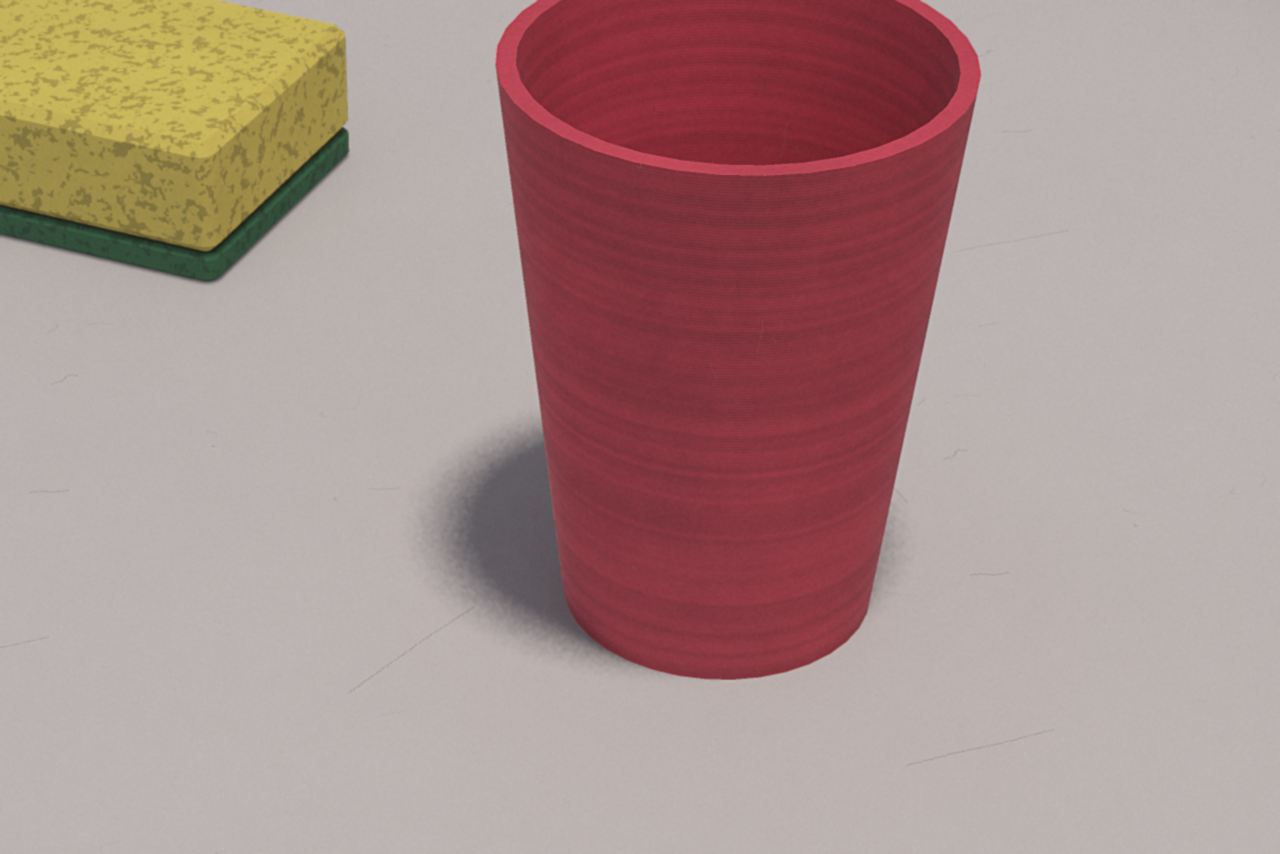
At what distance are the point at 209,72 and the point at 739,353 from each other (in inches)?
7.33

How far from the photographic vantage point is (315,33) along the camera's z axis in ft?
2.071

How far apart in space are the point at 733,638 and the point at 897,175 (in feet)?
0.277

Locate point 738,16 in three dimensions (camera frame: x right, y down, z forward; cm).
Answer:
(1.5, -6.4, 50.8)

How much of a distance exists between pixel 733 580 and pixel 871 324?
0.048 meters

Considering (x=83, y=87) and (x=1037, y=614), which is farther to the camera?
(x=83, y=87)

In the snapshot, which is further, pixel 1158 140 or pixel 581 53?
pixel 1158 140

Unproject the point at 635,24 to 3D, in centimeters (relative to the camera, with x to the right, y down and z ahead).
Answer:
(-0.1, -6.2, 50.4)

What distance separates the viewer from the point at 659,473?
1.586 ft

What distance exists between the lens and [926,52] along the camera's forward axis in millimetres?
491

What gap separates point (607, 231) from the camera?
0.460 meters

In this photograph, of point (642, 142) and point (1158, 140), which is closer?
point (642, 142)

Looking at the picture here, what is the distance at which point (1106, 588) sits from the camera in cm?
53.0

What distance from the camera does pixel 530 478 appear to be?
1.817 feet

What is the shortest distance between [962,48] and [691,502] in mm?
78

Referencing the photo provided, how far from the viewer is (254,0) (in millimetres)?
709

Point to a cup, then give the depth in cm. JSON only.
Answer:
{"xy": [729, 303], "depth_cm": 46.1}

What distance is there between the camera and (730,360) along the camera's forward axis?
468 mm
